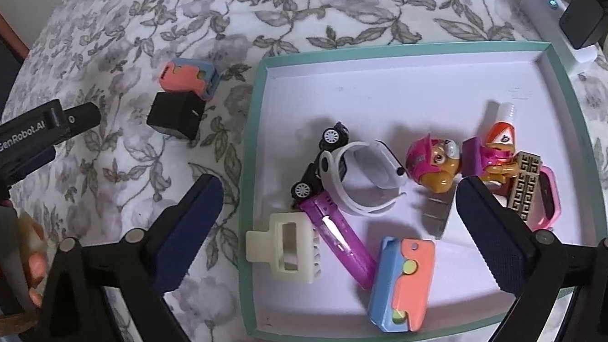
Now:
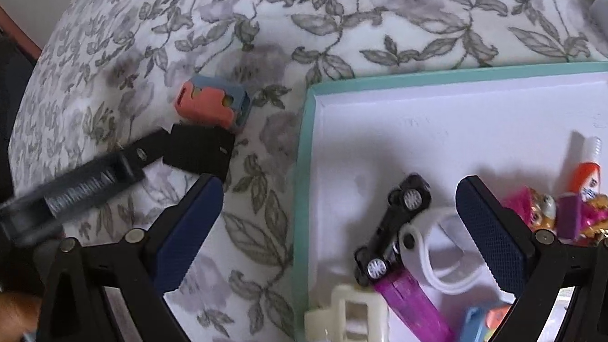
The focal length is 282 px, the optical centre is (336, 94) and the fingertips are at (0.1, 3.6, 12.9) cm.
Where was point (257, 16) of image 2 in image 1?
[229, 12]
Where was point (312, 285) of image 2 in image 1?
[257, 216]
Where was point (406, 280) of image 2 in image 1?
[325, 199]
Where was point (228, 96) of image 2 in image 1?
[201, 71]
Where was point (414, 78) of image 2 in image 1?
[344, 52]
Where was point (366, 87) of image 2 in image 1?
[306, 60]
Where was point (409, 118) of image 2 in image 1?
[340, 86]
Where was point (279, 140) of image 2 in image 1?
[239, 104]
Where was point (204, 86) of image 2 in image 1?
[183, 64]
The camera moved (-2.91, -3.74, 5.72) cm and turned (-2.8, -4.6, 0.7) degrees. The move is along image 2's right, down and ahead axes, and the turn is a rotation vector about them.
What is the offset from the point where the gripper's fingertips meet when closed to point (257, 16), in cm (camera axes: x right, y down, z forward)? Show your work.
Match in image 1: (229, 12)
Lens distortion: too large to triangulate
Depth: about 28.0 cm
Right of the camera: about -8.4 cm
Down from the camera: about -8.2 cm
Offset = (right, down, depth) - fingertips = (-8.4, -8.2, 28.0) - (0.1, 3.6, 12.9) = (-8.5, -11.8, 15.1) cm
If I closed now, would that point be between the fingertips? no
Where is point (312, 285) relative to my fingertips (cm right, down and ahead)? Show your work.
Match in image 1: (257, 216)
Lens distortion: too large to triangulate
Depth: about 15.1 cm
Right of the camera: about -1.6 cm
Down from the camera: about 12.3 cm
Offset = (right, down, depth) - fingertips = (-1.6, 12.3, 15.1) - (0.1, 3.6, 12.9) = (-1.7, 8.7, 2.2) cm
If I closed now, would that point be between the fingertips? no
